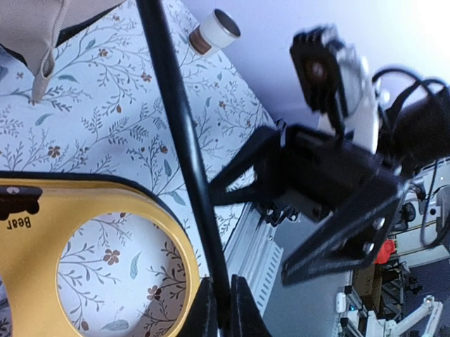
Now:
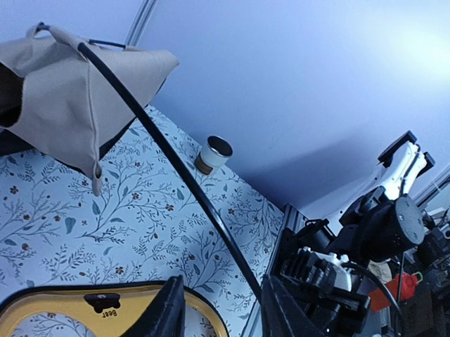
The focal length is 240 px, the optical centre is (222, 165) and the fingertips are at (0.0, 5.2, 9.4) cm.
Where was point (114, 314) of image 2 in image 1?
[26, 225]
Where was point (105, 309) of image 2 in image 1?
[14, 215]
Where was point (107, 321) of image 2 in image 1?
[13, 237]
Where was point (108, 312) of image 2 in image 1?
[18, 220]
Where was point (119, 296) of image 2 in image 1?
[41, 193]
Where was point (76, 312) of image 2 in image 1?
out of view
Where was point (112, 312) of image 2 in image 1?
[25, 220]
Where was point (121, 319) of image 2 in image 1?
[37, 233]
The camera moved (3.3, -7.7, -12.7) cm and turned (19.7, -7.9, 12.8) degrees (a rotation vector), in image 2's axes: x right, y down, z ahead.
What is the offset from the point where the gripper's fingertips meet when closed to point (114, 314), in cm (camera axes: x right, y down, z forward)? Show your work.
Same point in image 1: (26, 225)
Lens distortion: too large to triangulate
Estimated depth ≈ 24.9 cm
Right of the camera ≈ -14.1 cm
Down from the camera ≈ 19.5 cm
Offset = (right, down, depth) − fingertips = (-14.1, 19.5, 24.9) − (0.0, 5.2, 9.4) = (-14.1, 14.3, 15.5) cm
Would the fingertips close on that exact spot? no
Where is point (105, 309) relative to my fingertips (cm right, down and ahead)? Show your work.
Same point in image 1: (14, 215)
Lens distortion: too large to triangulate
Estimated depth ≈ 24.8 cm
Right of the camera ≈ -15.2 cm
Down from the camera ≈ 18.9 cm
Offset = (right, down, depth) − fingertips = (-15.2, 18.9, 24.8) − (0.0, 5.2, 9.4) = (-15.2, 13.7, 15.4) cm
Would the fingertips close on that exact spot? no
